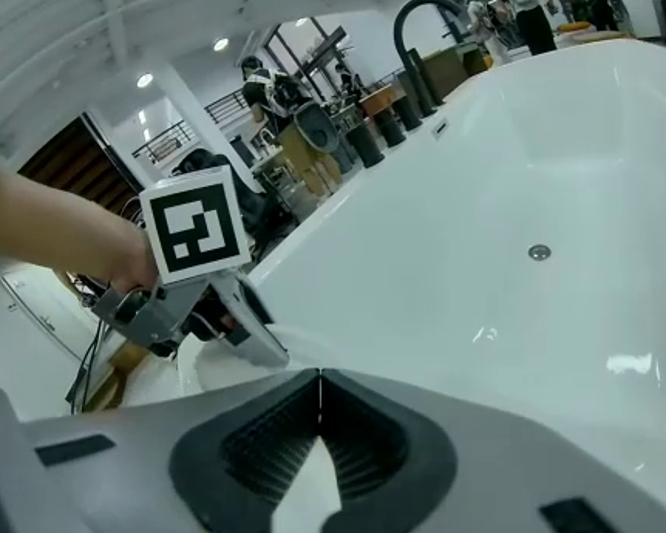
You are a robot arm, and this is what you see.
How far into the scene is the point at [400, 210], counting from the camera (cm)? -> 41.6 centimetres.
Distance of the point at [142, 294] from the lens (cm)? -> 16.3 centimetres.
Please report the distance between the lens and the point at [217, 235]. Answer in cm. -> 14.6 centimetres.
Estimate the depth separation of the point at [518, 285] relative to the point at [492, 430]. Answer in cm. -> 47.1 centimetres.
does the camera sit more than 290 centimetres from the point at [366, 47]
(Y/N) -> Y.
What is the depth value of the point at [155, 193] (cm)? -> 12.6 centimetres.
